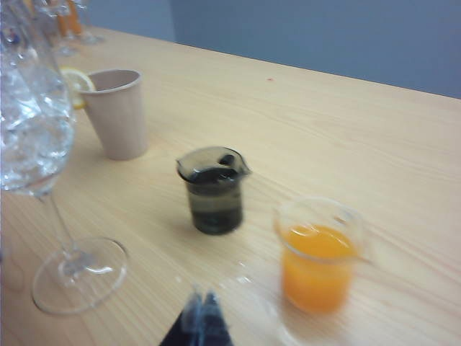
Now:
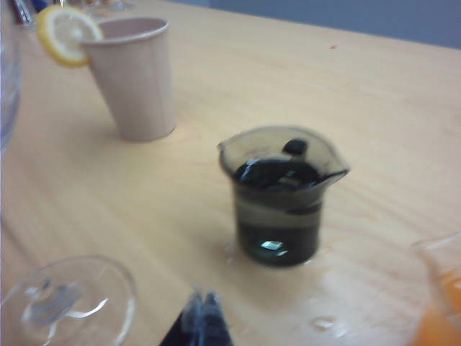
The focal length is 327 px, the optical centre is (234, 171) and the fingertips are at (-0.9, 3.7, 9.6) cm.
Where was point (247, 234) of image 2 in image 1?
[197, 217]
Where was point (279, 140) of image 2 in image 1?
[216, 155]
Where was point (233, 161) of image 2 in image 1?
[187, 170]
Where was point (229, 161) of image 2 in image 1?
[184, 170]
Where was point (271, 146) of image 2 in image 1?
[211, 160]
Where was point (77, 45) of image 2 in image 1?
[77, 94]
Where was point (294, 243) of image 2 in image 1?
[225, 218]
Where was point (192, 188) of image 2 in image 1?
[162, 191]
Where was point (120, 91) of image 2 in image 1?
[108, 125]
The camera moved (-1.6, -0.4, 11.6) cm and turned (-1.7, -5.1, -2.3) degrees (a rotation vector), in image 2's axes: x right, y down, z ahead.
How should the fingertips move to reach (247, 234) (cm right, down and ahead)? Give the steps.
Match in image 1: (197, 217)
Lens distortion: small
Corrected for the turn = (197, 217) rotated by (1.7, 5.1, 2.3) degrees = (225, 206)
Parallax in y = 206 − 234 = -28 px
Pixels from centre = 206 − 171 = 35 px
Depth = (focal length × move down − pixels from centre × move ahead) / parallax = (327 × (-0.4) − 35 × 11.6) / (-28) = (-130.8 − 406) / (-28) = -536.8 / (-28) = 19.2 cm
Right of the camera = (x − centre x) × depth / focal length = (247 − 234) × 19.2 / 327 = 0.8 cm
Down from the camera = (y − centre y) × depth / focal length = (234 − 171) × 19.2 / 327 = 3.7 cm
From the fingertips = (right, down, depth) − fingertips = (0.8, 3.7, 19.2) − (-0.9, 3.7, 9.6) = (1.7, 0.0, 9.6) cm
Between the fingers? no
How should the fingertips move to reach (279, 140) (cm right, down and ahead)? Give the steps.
Match in image 1: (216, 155)
Lens distortion: small
Corrected for the turn = (216, 155) rotated by (1.7, 5.1, 2.3) degrees = (246, 145)
Parallax in x = 246 − 279 = -33 px
Pixels from centre = 246 − 234 = 12 px
Depth = (focal length × move right − pixels from centre × move ahead) / parallax = (327 × (-1.6) − 12 × 11.6) / (-33) = (-523.2 − 139.2) / (-33) = -662.4 / (-33) = 20.1 cm
Right of the camera = (x − centre x) × depth / focal length = (279 − 234) × 20.1 / 327 = 2.8 cm
Down from the camera = (y − centre y) × depth / focal length = (140 − 171) × 20.1 / 327 = -1.9 cm
From the fingertips = (right, down, depth) − fingertips = (2.8, -1.9, 20.1) − (-0.9, 3.7, 9.6) = (3.7, -5.6, 10.5) cm
Between the fingers? no
